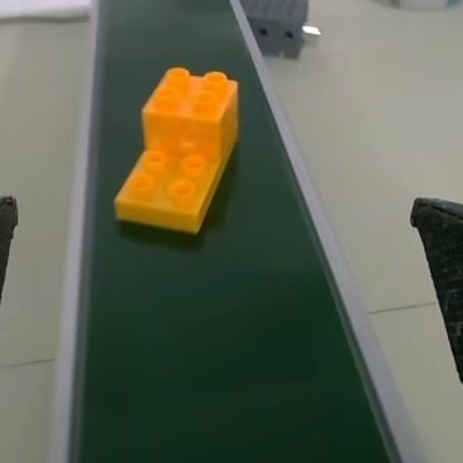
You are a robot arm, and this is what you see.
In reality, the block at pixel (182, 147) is 31 mm wide.
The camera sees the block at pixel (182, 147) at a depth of 205 mm.
